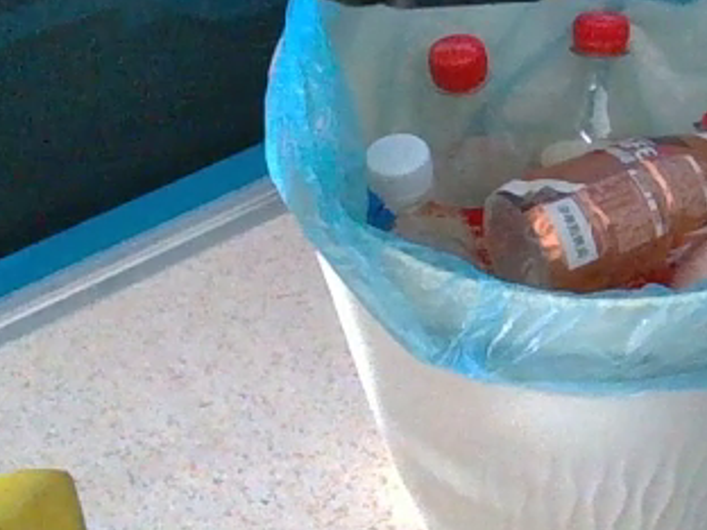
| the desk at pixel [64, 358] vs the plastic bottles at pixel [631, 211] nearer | The plastic bottles |
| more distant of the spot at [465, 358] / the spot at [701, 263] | The spot at [701, 263] |
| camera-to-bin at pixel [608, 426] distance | 319 mm |
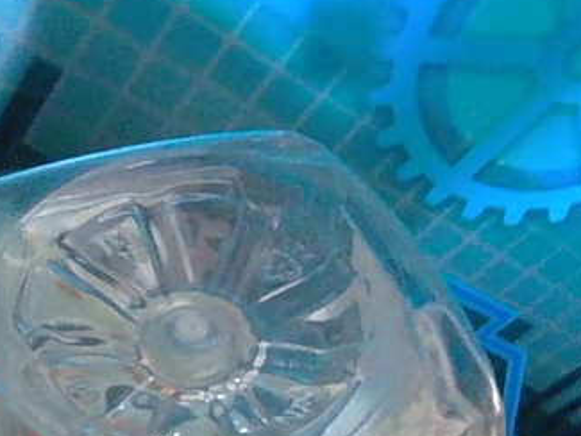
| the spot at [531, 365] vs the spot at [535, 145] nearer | The spot at [535, 145] |
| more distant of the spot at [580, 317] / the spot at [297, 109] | The spot at [580, 317] |
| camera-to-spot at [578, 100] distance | 505 mm |
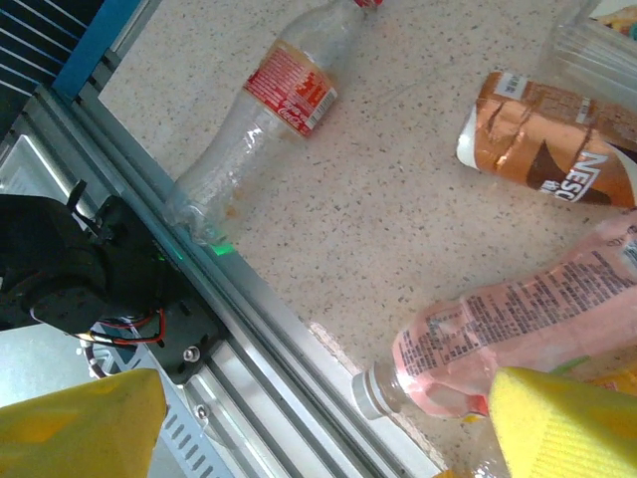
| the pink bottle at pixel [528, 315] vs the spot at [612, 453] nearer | The spot at [612, 453] |
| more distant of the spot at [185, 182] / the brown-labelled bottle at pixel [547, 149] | The spot at [185, 182] |
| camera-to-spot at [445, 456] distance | 259 mm |
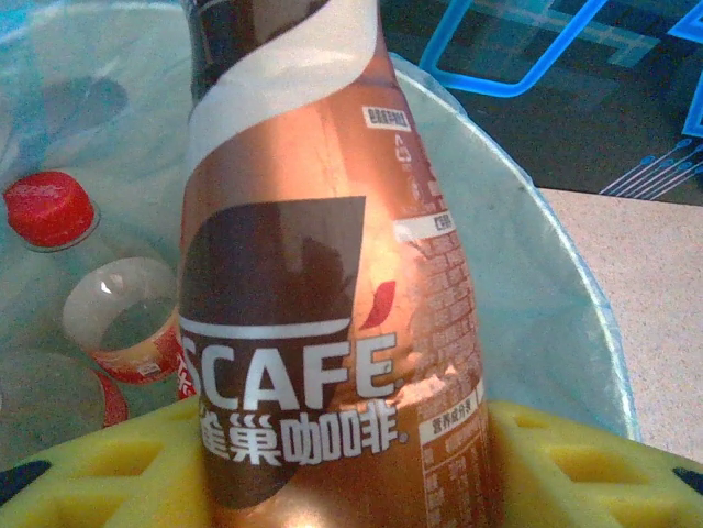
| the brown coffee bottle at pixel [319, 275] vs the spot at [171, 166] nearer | The brown coffee bottle at pixel [319, 275] |
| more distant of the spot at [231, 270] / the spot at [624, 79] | The spot at [624, 79] |
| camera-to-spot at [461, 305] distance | 70 mm |
